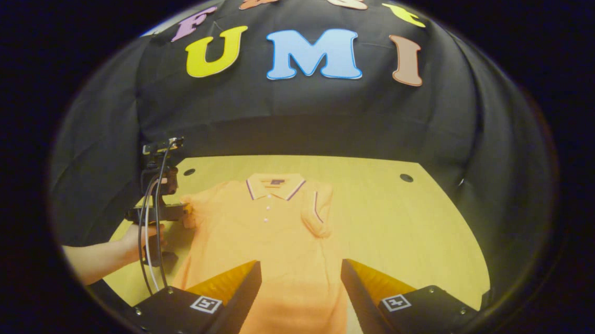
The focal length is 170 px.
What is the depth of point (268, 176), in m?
0.485
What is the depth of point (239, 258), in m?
0.266
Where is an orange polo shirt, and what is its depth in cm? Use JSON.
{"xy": [259, 219], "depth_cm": 35.3}
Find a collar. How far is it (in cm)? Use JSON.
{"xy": [294, 181], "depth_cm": 46.4}
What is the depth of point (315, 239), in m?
0.311
